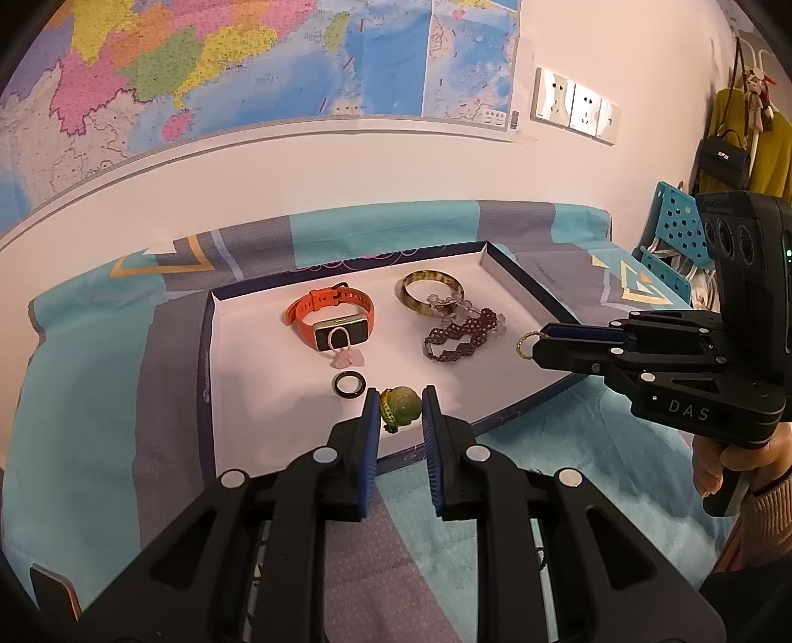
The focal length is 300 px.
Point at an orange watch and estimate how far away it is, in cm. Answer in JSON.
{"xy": [359, 327], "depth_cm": 23.0}
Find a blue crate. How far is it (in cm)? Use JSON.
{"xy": [656, 266], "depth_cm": 63.8}
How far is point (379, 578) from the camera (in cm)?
11.7
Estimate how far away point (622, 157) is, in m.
0.453
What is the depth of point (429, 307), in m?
0.266
